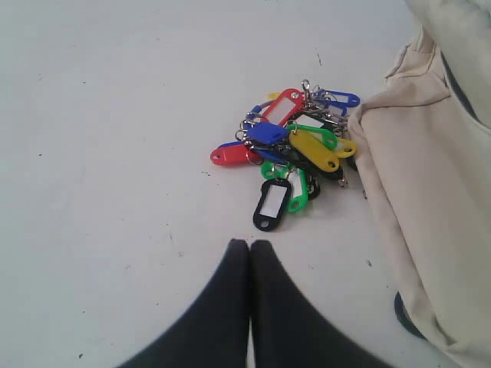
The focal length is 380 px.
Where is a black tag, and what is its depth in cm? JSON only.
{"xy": [275, 189], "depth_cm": 28.3}
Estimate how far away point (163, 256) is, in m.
0.252
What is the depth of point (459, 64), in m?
0.183
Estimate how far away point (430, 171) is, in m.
0.268
